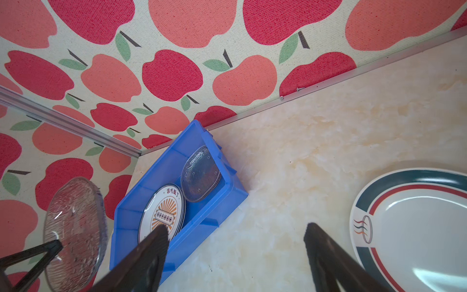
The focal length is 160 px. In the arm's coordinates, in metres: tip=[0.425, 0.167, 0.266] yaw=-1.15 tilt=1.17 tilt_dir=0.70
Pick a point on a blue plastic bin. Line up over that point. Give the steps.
Blue plastic bin: at (206, 213)
Spot straight below the gripper: (318, 250)
Offset right in the image ≈ -0.165 m
Offset up in the image ≈ 0.058 m
Image right, in the arm's axes = (cos(yaw), sin(yaw)) = (cos(-1.15), sin(-1.15)) = (0.408, -0.913)
Image up, in the arm's axes = (-sin(yaw), cos(yaw)) = (0.913, 0.408)
Move = offset right × image right + offset up × image up = -0.165 × (0.408, -0.913) + 0.058 × (0.913, 0.408) = (-0.014, 0.174) m
Goal = tip + move = (0.425, 0.167) + (-0.014, 0.174) = (0.411, 0.341) m
Length of the move = √((-0.014)² + 0.174²) = 0.175 m
Lined up before the move (within 0.02 m)? 0.175 ≥ 0.02, so no
